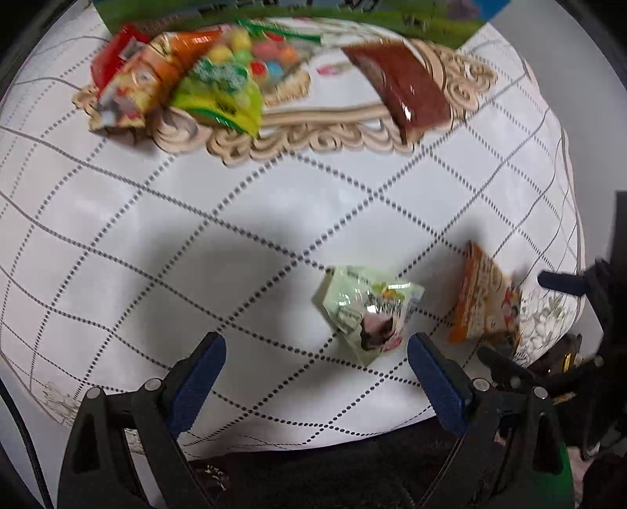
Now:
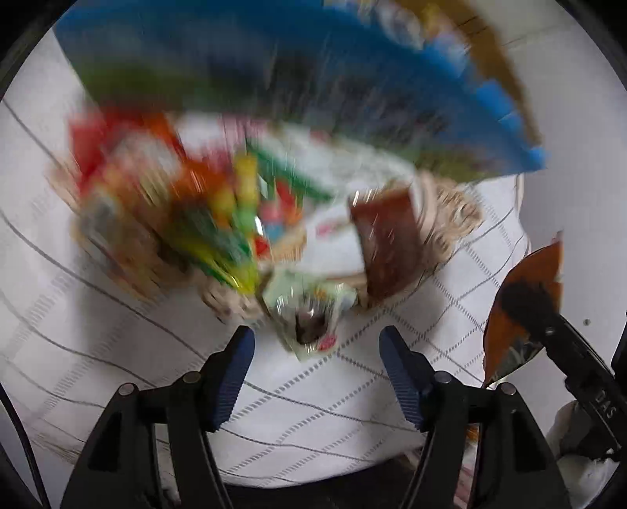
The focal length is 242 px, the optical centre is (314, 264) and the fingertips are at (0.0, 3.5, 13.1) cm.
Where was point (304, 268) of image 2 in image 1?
[316, 102]
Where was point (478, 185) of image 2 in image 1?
[477, 51]
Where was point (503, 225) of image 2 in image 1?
[521, 86]
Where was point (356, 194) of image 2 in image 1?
[350, 45]
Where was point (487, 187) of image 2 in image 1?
[488, 52]
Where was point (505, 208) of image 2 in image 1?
[515, 70]
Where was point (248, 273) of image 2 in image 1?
[250, 97]
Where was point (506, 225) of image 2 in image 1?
[526, 88]
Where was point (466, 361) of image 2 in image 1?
[545, 243]
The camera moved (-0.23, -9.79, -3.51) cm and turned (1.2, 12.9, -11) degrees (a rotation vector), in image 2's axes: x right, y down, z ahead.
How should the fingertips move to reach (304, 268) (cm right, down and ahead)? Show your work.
Same point in image 1: (316, 102)
Lens distortion: too large to triangulate
Estimated depth ≈ 15.6 cm
Right of the camera = (x − centre x) × depth / focal length = (304 − 314) × 15.6 / 242 = -0.6 cm
Down from the camera = (y − centre y) × depth / focal length = (268 − 264) × 15.6 / 242 = 0.3 cm
From the fingertips = (right, down, depth) − fingertips = (-0.6, 0.3, 15.6) − (0.0, 3.5, 13.1) = (-0.6, -3.2, 2.5) cm
Would closing now pinch that exact spot? no
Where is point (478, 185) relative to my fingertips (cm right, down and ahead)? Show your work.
Same point in image 1: (477, 51)
Lens distortion: too large to triangulate
Estimated depth ≈ 20.5 cm
Right of the camera ≈ 17.5 cm
Down from the camera ≈ -8.5 cm
From the fingertips = (right, down, depth) − fingertips = (17.5, -8.5, 20.5) − (0.0, 3.5, 13.1) = (17.5, -12.0, 7.4) cm
Would closing now pinch that exact spot? no
